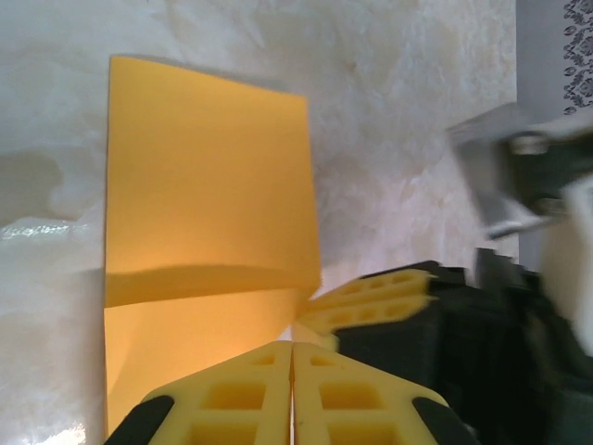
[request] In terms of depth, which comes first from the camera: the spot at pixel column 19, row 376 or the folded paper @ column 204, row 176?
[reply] the spot at pixel column 19, row 376
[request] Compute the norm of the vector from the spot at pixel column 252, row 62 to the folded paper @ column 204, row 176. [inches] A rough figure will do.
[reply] roughly 3 inches
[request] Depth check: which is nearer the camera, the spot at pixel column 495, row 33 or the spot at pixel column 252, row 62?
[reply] the spot at pixel column 252, row 62
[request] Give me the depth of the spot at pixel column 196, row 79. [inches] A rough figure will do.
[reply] roughly 7 inches
